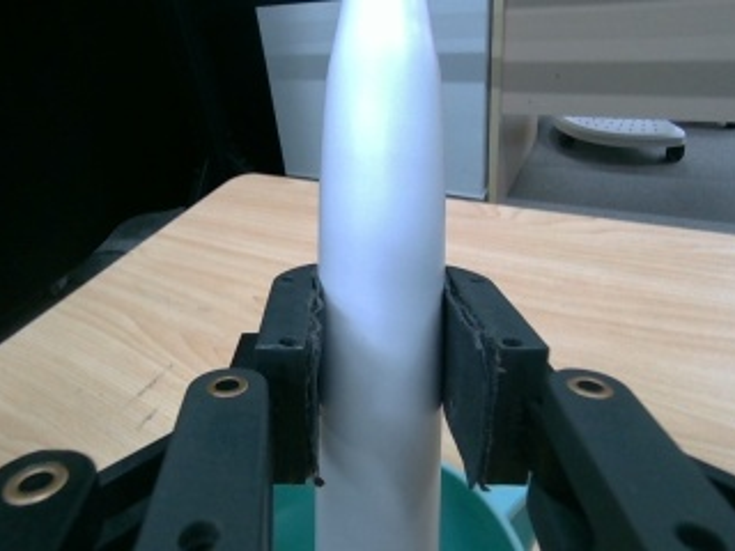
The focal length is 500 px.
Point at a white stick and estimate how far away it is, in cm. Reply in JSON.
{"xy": [380, 233], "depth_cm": 8.7}
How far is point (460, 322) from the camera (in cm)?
8.5
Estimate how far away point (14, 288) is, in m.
1.041
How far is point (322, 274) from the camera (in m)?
0.094
